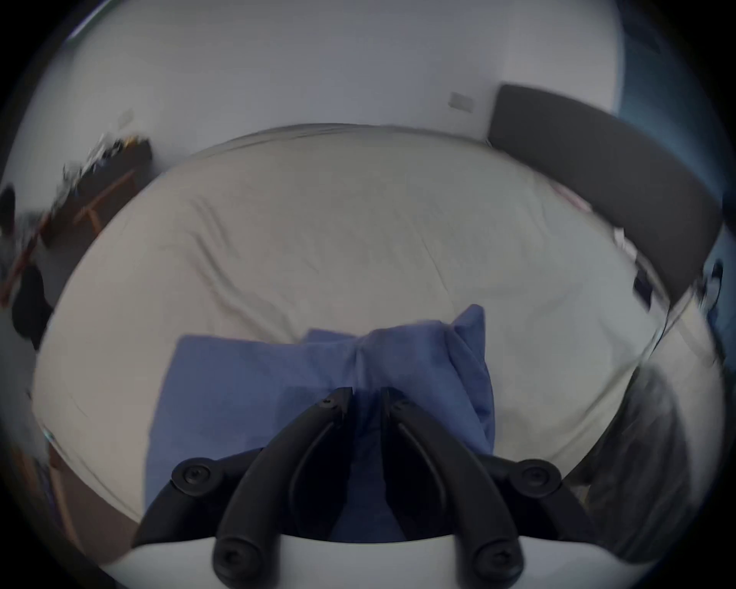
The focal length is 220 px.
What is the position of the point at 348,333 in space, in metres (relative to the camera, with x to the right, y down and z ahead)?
(-0.016, 0.031, 0.171)

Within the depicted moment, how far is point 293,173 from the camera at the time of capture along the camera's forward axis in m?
0.398

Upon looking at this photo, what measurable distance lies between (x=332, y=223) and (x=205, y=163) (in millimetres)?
706

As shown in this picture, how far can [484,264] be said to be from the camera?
0.237m

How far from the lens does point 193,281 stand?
0.651 ft

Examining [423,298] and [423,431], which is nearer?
[423,431]

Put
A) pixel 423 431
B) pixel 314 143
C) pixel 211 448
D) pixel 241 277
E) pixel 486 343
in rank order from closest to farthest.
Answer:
pixel 423 431, pixel 211 448, pixel 486 343, pixel 241 277, pixel 314 143

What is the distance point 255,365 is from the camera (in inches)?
5.34

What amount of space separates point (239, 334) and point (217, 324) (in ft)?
0.097

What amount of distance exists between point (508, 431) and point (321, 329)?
0.171m

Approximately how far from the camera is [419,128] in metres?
1.022

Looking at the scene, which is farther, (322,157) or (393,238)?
(322,157)

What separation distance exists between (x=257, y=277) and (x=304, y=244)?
0.067 metres

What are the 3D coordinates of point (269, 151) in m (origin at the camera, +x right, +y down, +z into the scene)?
(-0.314, -0.455, 0.545)

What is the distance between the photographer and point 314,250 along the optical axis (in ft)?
0.771

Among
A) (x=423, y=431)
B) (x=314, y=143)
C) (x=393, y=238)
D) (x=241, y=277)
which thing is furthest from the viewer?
(x=314, y=143)

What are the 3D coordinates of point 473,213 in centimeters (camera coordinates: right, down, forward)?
(17.4, -13.7, 32.0)

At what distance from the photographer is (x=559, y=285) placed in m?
0.226

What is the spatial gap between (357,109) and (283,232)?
116.6 centimetres

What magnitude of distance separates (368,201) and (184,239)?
0.295 meters

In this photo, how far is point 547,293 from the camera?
0.214 metres

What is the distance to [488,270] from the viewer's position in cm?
23.0

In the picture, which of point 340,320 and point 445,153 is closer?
point 340,320
